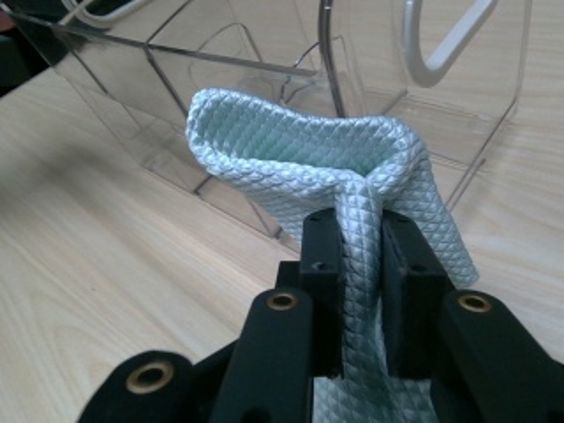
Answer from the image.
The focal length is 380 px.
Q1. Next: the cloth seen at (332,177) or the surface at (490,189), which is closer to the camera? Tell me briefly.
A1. Should be the cloth seen at (332,177).

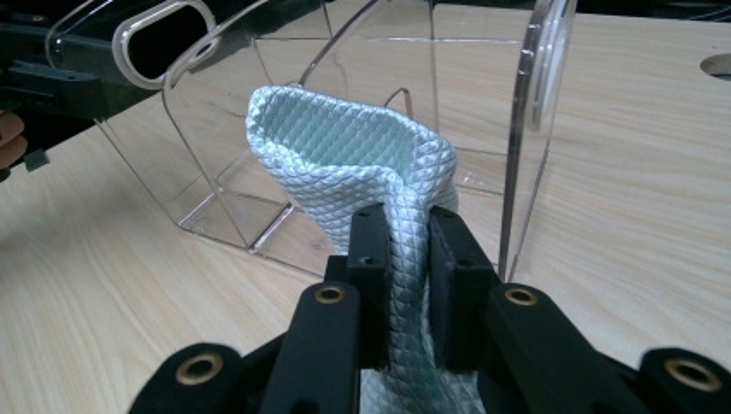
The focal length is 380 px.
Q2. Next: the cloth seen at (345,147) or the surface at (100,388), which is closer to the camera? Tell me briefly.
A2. Should be the cloth seen at (345,147).

